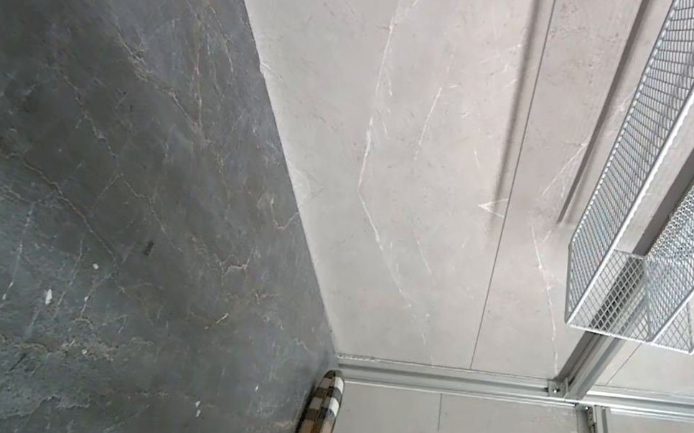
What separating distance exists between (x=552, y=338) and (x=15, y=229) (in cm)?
68.2

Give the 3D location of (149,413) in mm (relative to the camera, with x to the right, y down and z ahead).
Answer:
(-109, 108, 316)

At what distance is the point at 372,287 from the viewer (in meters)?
0.70

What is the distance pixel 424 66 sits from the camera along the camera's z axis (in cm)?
40.6

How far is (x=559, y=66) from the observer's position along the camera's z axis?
0.37 meters

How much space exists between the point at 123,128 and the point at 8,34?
67 mm

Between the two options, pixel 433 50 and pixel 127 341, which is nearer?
pixel 127 341

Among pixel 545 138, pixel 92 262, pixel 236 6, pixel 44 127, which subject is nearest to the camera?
pixel 44 127

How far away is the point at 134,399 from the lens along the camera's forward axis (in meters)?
0.30

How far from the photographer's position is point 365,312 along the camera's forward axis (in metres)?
0.76

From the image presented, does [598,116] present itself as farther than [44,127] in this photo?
Yes

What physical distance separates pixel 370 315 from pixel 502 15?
507 mm

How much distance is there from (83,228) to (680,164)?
1.527 feet

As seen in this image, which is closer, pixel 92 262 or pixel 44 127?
pixel 44 127

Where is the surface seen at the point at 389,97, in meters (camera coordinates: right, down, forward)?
(0.042, -0.100, 0.441)

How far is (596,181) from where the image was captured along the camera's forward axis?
0.45m

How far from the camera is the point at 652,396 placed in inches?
30.67

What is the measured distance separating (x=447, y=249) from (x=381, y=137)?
0.598 ft

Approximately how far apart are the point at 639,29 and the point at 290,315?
1.387ft

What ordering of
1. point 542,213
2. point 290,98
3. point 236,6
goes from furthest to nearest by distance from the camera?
point 542,213 → point 290,98 → point 236,6

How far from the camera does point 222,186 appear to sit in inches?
14.59

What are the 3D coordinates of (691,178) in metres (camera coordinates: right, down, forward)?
(0.338, -0.036, 0.411)

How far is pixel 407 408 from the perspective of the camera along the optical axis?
0.86 metres
